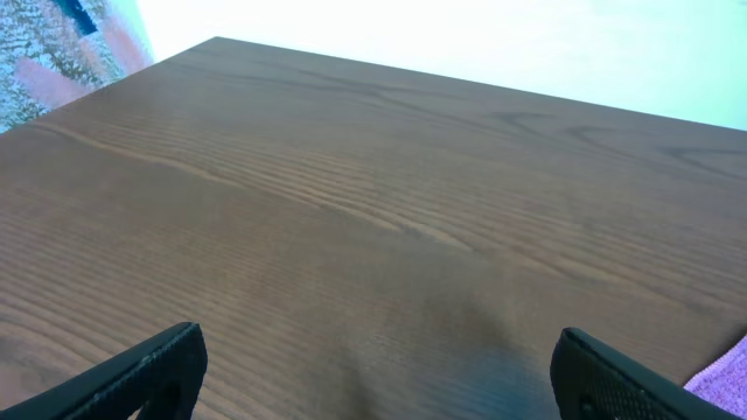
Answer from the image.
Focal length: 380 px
Query: I need to line up with the purple cloth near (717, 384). How far sideways in centimetres? No need to be exact.
Result: right 21
Query: Along the viewing direction, how far away is the purple cloth in centimetres? No need to be exact. Leave out the unit.
Result: 24
